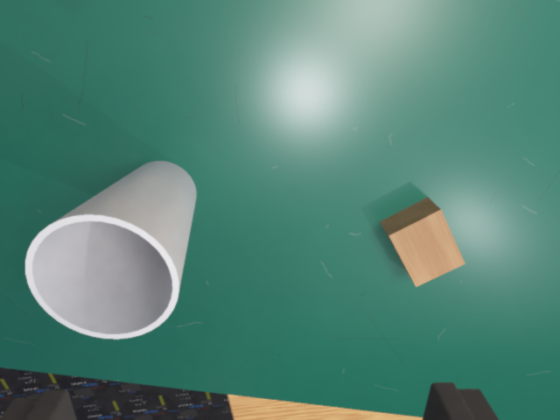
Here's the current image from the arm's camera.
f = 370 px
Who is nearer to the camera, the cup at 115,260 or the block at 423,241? The cup.
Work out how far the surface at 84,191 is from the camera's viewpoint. 0.277 meters.
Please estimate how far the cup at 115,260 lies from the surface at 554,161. 0.319 meters.
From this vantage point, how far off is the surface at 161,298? 0.201 meters.
